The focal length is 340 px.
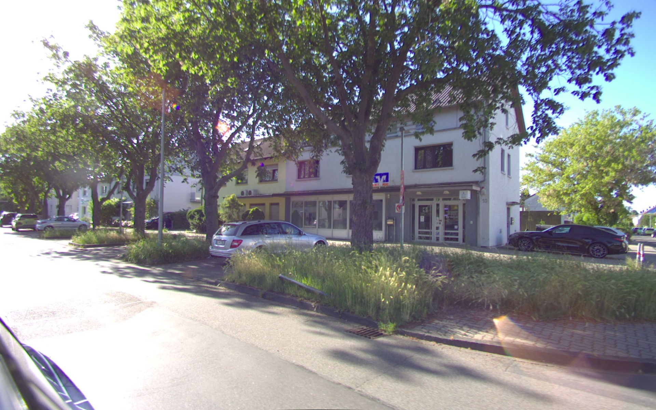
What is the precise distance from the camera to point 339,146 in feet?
28.4

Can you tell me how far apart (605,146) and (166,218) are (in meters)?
42.5

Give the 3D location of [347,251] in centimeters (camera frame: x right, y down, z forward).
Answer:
(61, 112, 822)

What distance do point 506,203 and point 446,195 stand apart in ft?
15.1

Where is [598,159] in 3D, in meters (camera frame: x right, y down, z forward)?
(24.41, -3.81, 30.22)

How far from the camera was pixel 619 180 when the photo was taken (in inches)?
1152

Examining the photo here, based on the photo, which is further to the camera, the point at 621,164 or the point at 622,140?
the point at 622,140

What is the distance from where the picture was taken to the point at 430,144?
739 inches

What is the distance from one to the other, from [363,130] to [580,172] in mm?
29388

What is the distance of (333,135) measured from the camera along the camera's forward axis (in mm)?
8601

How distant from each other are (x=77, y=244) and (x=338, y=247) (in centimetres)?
1501

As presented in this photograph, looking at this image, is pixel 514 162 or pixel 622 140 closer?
pixel 514 162

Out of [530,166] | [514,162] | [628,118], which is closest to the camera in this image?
[514,162]

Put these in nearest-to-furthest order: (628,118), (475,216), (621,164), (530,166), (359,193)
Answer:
1. (359,193)
2. (475,216)
3. (621,164)
4. (628,118)
5. (530,166)

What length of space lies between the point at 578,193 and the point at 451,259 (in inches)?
1263

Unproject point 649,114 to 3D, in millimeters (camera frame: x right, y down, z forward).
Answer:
(30532, -8103, 31890)

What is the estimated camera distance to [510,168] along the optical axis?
21357 mm

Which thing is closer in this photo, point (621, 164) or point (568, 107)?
point (568, 107)

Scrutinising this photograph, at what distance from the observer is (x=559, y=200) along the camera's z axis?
3231 centimetres

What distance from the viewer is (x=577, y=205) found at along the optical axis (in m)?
30.1

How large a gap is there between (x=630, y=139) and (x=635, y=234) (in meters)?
7.72

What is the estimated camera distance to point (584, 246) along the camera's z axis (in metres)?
15.6

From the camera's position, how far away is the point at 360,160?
353 inches
